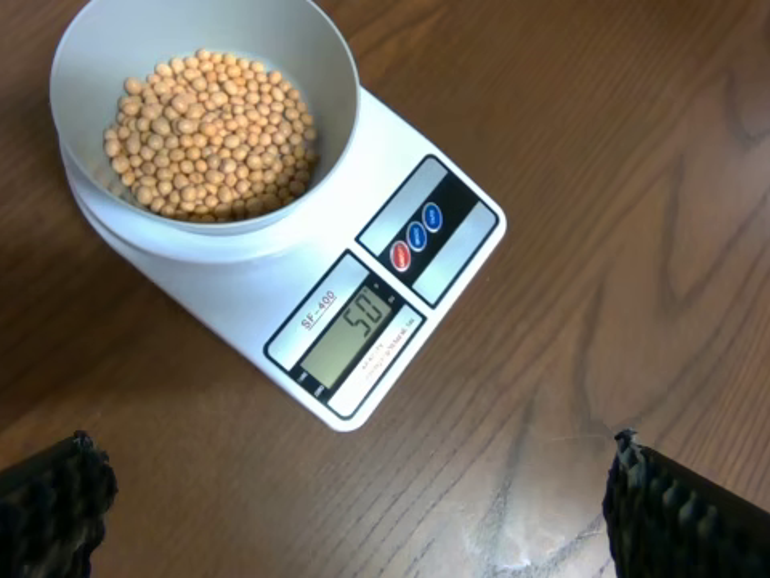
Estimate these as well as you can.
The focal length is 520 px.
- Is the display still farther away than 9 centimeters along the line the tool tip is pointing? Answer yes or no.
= yes
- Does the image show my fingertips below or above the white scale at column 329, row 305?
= below
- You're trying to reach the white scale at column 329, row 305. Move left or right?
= left
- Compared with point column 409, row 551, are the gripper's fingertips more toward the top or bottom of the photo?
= top
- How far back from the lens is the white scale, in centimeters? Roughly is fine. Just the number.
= 26
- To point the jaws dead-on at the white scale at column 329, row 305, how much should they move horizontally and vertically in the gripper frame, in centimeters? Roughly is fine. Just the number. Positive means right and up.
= [-2, -5]
